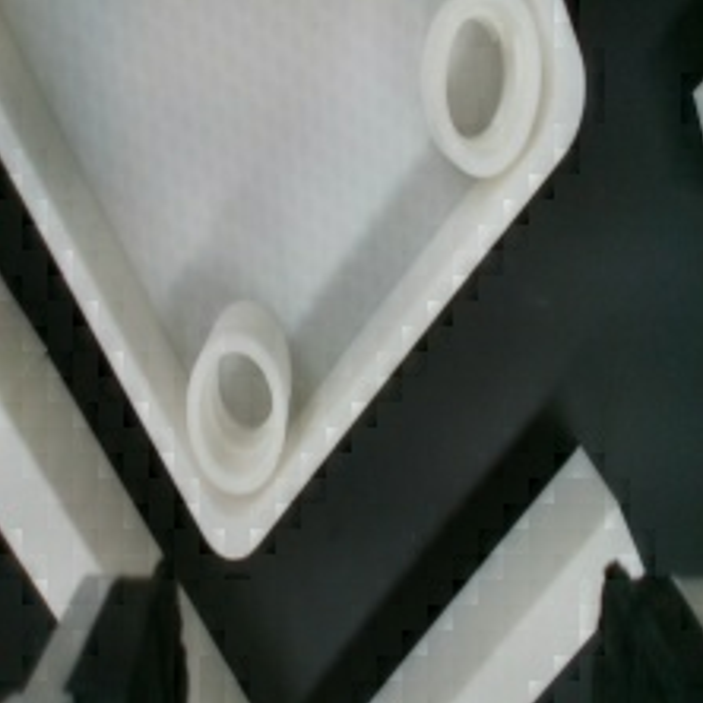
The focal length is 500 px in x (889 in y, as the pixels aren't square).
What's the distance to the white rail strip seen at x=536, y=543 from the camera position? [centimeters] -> Roughly 19.8 centimeters.
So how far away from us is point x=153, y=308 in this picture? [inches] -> Roughly 7.5 inches.
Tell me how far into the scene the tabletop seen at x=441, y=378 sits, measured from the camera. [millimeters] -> Roughly 200 millimeters.
